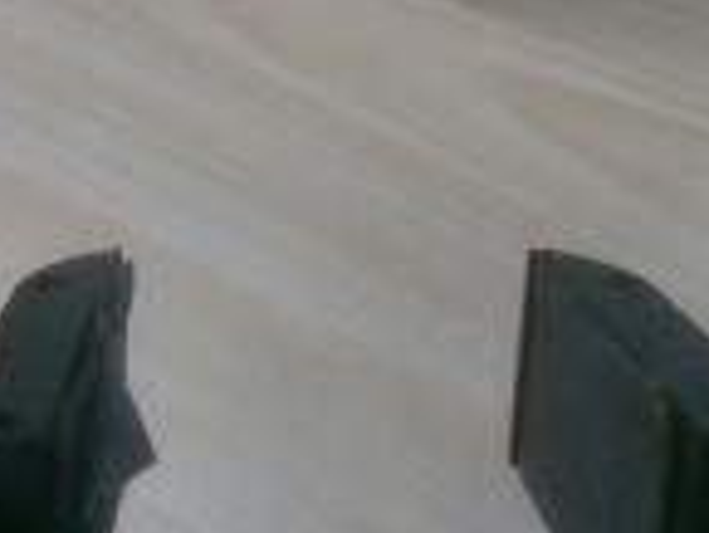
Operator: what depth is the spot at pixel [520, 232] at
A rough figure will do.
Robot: roughly 18 cm
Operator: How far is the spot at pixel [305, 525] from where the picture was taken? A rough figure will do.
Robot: roughly 15 cm
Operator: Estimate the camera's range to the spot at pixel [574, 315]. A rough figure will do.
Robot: roughly 9 cm
